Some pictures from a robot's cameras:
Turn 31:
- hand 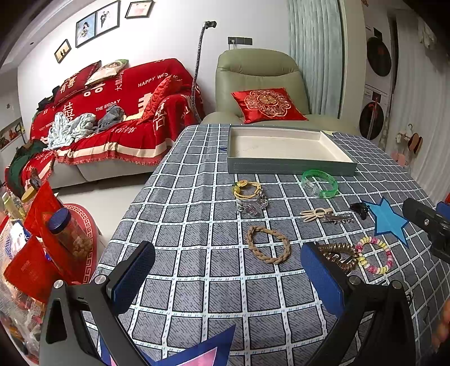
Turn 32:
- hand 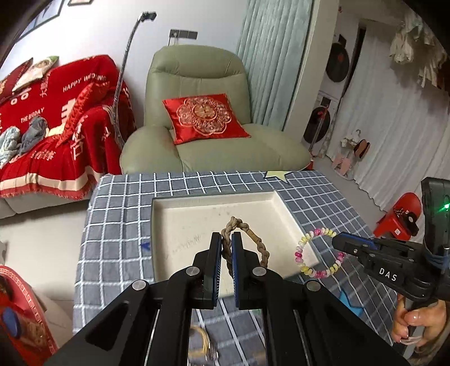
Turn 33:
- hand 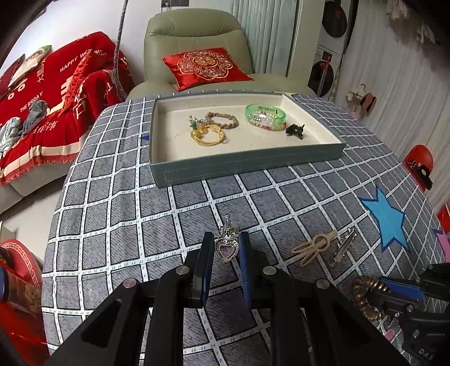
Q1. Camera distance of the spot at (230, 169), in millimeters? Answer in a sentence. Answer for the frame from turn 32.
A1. I'd say 718 mm.

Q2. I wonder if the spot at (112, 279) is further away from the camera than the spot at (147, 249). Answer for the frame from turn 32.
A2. No.

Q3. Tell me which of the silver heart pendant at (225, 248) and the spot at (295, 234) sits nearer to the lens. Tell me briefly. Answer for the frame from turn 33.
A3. The silver heart pendant at (225, 248), it seems.

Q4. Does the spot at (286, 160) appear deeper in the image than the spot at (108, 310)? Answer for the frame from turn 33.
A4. Yes.

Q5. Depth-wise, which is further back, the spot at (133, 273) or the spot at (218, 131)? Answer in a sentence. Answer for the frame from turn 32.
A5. The spot at (218, 131) is the farther one.

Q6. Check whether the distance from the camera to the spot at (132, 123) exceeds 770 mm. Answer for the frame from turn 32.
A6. Yes.

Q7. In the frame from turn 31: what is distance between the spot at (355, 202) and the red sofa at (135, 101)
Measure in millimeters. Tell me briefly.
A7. Straight line: 1723 mm.

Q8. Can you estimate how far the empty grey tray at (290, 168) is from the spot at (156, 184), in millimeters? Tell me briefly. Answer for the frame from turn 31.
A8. Approximately 259 mm.

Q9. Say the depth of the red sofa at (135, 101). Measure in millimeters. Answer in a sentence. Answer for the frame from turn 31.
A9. Its depth is about 1288 mm.

